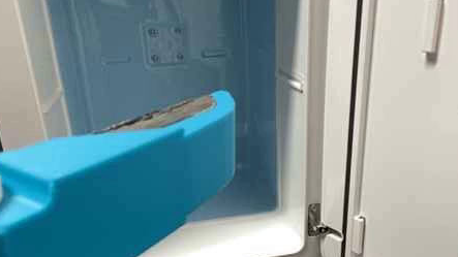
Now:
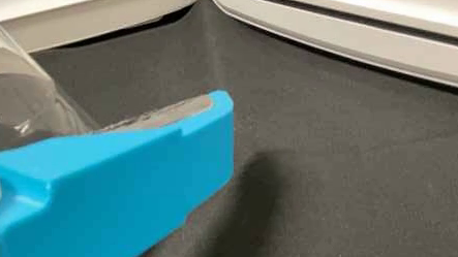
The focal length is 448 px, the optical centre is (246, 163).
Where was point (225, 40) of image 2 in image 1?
out of view
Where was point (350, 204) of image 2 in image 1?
out of view
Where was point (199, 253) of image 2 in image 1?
out of view
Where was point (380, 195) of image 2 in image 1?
out of view
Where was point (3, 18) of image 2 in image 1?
out of view
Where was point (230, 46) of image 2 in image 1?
out of view
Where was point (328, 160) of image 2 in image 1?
out of view
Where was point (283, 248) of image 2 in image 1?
out of view
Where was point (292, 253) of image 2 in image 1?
out of view
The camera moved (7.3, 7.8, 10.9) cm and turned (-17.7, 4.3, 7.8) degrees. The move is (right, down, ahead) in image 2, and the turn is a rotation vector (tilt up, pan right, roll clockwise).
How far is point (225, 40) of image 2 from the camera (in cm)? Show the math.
Same point in image 1: out of view, so can't triangulate
Depth: about 30.6 cm
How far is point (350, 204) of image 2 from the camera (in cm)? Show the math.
Same point in image 1: out of view, so can't triangulate
Depth: about 18.8 cm
